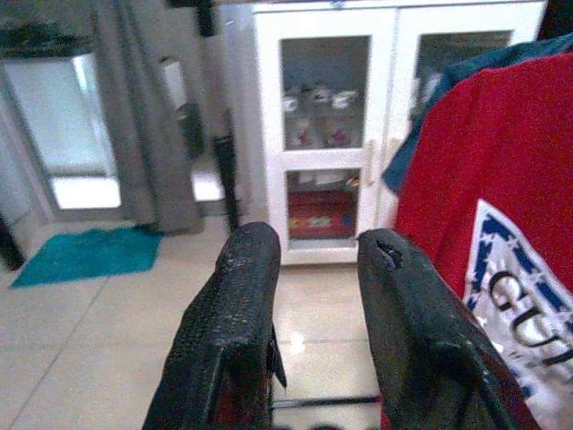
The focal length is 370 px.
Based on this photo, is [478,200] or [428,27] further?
[428,27]

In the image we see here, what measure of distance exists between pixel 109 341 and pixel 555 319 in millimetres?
1055

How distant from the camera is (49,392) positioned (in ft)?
2.92

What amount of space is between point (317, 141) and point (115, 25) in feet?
2.27

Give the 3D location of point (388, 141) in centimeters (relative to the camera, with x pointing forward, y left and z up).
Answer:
(101.5, -26.8, 20.7)

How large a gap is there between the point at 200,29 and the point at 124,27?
832 millimetres

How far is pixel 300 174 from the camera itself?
1.11 meters

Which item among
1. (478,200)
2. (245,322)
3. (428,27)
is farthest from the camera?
(428,27)

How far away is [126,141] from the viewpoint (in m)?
1.18

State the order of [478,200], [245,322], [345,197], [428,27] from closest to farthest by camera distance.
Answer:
[245,322] → [478,200] → [428,27] → [345,197]

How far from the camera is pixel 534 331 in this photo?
0.31m

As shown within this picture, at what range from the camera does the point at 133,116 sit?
1.17m

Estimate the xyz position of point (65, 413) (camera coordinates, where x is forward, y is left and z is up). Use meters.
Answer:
(0.848, 0.533, -0.465)

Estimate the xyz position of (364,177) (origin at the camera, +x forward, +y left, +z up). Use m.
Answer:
(1.071, -0.214, 0.110)

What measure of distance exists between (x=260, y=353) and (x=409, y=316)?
2.7 centimetres

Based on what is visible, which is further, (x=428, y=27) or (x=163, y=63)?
(x=163, y=63)

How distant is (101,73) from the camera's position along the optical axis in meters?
1.12

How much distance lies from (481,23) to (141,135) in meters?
1.03

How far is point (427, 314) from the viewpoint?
0.06 metres

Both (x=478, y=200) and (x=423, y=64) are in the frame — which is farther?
(x=423, y=64)

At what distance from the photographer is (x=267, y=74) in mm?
933

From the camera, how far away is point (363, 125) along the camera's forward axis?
3.309ft

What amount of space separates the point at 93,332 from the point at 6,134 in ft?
2.89
